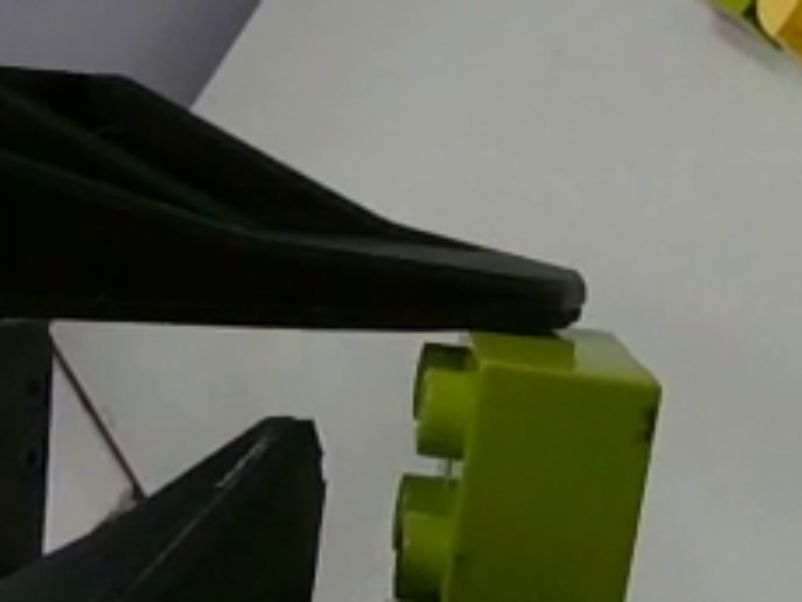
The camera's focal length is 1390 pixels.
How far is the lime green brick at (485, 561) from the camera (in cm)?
14.4
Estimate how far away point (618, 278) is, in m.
0.536
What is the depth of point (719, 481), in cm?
47.9
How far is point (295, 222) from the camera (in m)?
0.162
